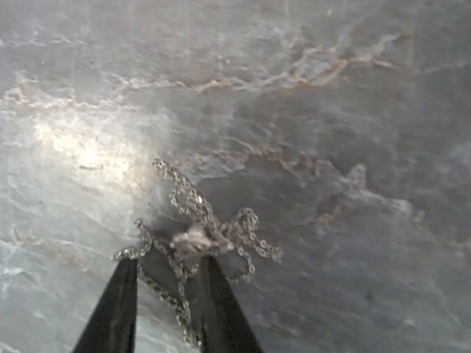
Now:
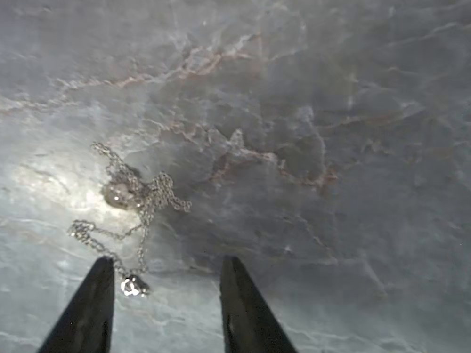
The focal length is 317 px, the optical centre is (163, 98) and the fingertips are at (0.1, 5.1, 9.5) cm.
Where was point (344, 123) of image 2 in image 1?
out of view
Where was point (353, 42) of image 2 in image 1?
out of view
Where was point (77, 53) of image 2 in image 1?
[141, 42]
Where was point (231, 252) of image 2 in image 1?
[329, 315]
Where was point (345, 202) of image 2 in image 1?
out of view
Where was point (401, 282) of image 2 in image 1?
out of view
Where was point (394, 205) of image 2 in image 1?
out of view
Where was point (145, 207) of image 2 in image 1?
[218, 247]
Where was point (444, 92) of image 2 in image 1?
out of view
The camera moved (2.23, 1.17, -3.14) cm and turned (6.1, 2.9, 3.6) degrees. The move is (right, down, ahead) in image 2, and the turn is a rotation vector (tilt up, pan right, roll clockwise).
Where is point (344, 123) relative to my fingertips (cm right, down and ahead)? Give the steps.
Match in image 1: out of view, so can't triangulate
Depth by eye ≈ 11.1 cm
Right of the camera = (x - centre x) · depth / focal length = (344 - 163) · 11.1 / 317 = 6.3 cm
Down from the camera = (y - centre y) · depth / focal length = (123 - 98) · 11.1 / 317 = 0.9 cm
From the fingertips = (right, down, depth) - fingertips = (6.3, 0.9, 11.1) - (0.1, 5.1, 9.5) = (6.2, -4.2, 1.6) cm
Between the fingers? no
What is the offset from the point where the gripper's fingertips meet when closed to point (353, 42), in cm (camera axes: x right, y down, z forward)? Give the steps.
Match in image 1: out of view, so can't triangulate
Depth by eye ≈ 10.9 cm
Right of the camera = (x - centre x) · depth / focal length = (353 - 163) · 10.9 / 317 = 6.5 cm
Down from the camera = (y - centre y) · depth / focal length = (42 - 98) · 10.9 / 317 = -1.9 cm
From the fingertips = (right, down, depth) - fingertips = (6.5, -1.9, 10.9) - (0.1, 5.1, 9.5) = (6.4, -7.0, 1.4) cm
Between the fingers? no
